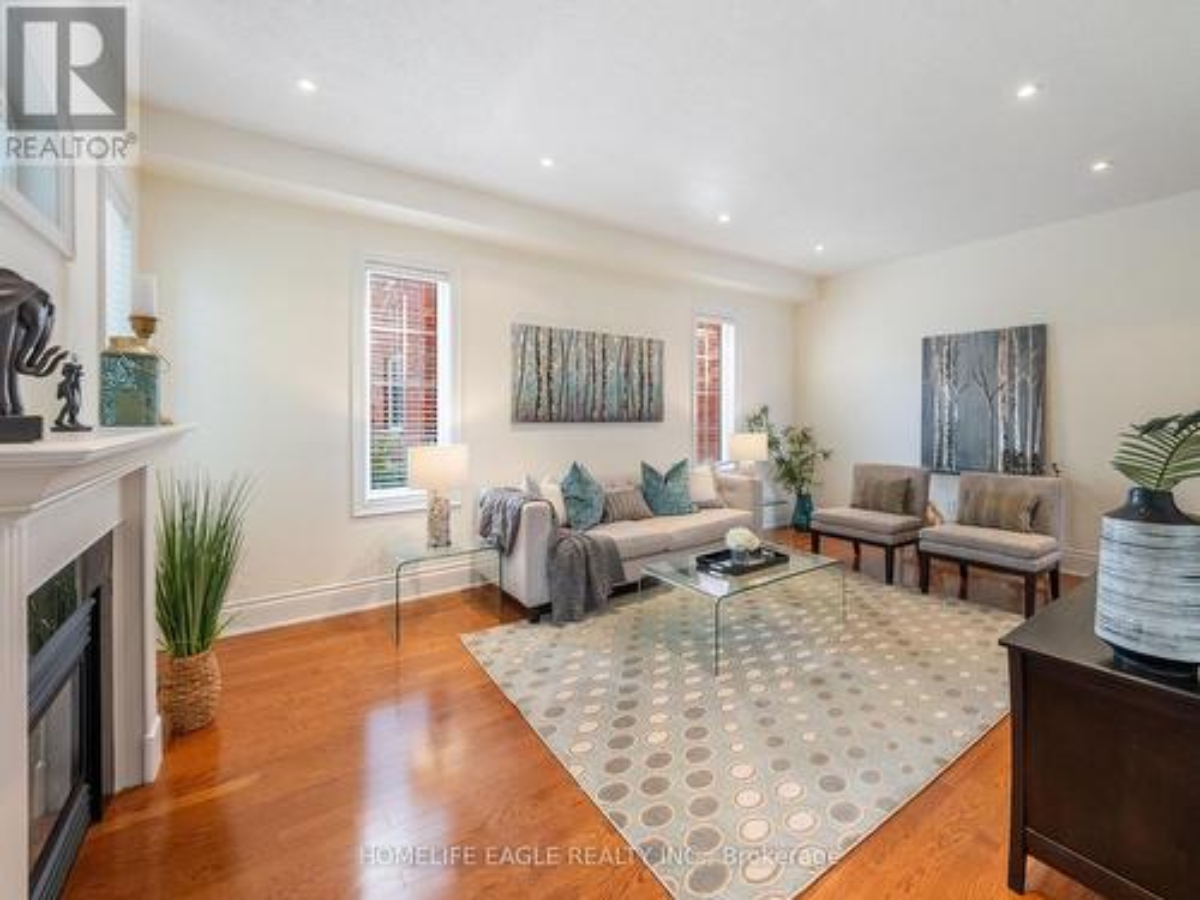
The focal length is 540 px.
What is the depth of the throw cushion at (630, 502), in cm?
423.2
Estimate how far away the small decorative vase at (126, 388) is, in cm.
178.2
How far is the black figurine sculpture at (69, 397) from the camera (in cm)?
141.6
